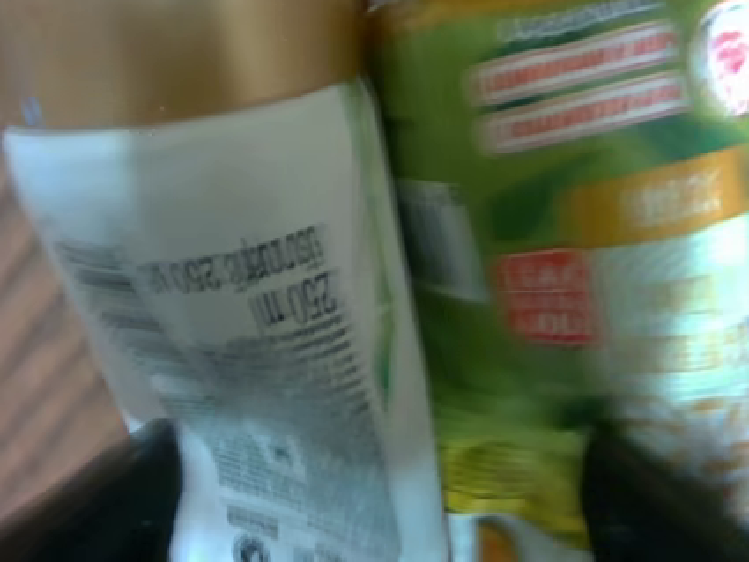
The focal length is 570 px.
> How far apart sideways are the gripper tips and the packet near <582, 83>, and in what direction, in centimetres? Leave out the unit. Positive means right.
2.5
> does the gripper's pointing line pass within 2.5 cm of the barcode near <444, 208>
No.
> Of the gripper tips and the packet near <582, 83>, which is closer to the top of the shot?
The packet near <582, 83>.
